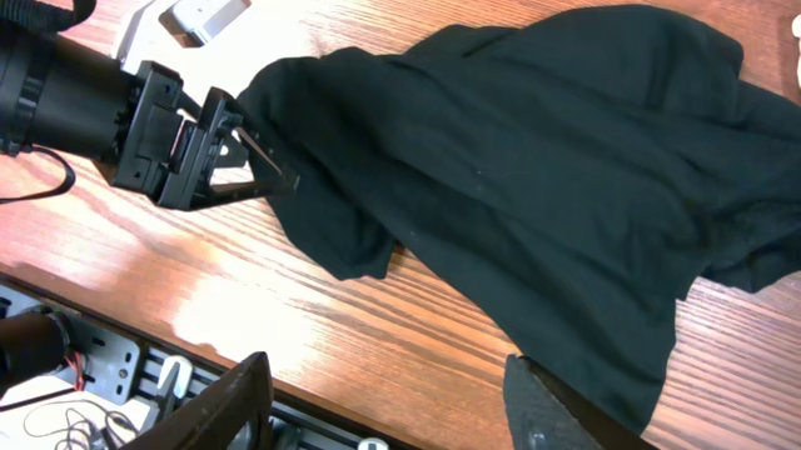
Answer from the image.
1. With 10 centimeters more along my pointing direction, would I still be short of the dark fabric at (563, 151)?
yes
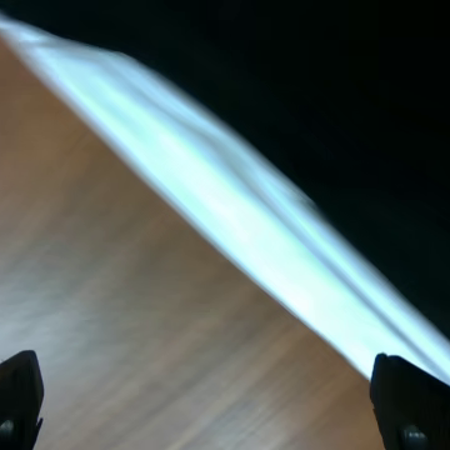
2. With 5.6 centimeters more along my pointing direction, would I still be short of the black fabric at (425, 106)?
yes
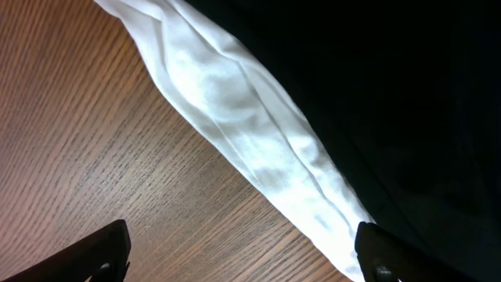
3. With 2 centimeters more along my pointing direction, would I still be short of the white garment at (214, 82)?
yes
